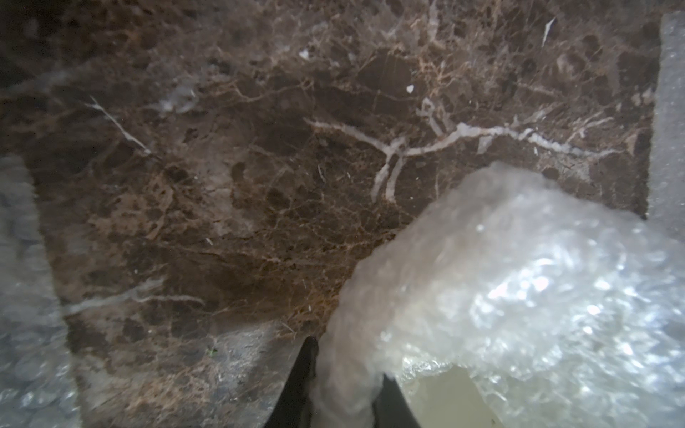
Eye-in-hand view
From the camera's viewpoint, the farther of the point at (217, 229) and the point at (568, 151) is the point at (568, 151).
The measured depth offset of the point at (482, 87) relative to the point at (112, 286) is 3.9 centimetres.
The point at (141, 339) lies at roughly 10.1 centimetres from the camera.
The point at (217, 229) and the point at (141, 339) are 5.3 centimetres apart.
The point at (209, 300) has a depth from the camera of 10.7 centimetres.
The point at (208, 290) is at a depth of 10.6 centimetres.
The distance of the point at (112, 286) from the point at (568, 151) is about 26.1 centimetres.
